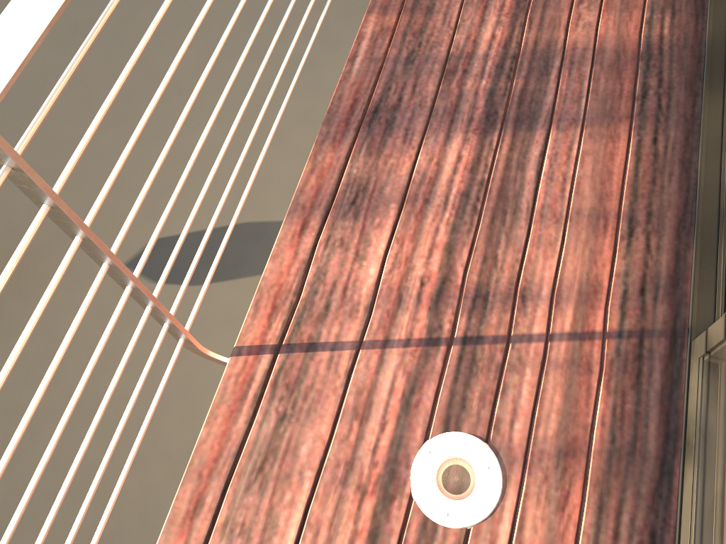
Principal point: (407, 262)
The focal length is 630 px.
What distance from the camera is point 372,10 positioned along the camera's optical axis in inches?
68.7

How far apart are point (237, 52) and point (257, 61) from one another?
49 cm

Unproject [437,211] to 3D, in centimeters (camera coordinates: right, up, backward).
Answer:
(7, 12, -145)

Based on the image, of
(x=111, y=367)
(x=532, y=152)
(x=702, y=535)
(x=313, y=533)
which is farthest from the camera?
(x=111, y=367)

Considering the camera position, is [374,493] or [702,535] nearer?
[702,535]

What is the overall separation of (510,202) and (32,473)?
10.6m

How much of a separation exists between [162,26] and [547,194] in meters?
13.6

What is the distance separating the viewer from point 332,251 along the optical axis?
4.63 ft

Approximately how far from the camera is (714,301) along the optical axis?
1342 mm

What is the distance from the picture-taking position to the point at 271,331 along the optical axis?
1.33m

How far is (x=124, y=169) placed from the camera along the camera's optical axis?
11675 millimetres

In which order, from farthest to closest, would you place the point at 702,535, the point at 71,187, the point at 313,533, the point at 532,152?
the point at 71,187, the point at 532,152, the point at 313,533, the point at 702,535

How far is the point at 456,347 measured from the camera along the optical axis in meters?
1.31

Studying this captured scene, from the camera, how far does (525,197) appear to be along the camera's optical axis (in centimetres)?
147

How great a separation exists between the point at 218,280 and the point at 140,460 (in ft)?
10.1

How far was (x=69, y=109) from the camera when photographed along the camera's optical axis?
40.2 feet

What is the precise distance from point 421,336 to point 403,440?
0.22 meters

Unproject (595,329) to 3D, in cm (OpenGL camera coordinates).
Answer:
(40, -14, -132)

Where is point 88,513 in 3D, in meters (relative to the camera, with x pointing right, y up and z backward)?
(-4.75, -3.74, -9.34)

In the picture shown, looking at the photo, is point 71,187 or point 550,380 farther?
point 71,187

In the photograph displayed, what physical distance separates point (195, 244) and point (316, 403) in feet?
34.1

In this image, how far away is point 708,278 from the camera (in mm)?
1366

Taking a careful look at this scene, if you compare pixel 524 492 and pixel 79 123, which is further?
pixel 79 123
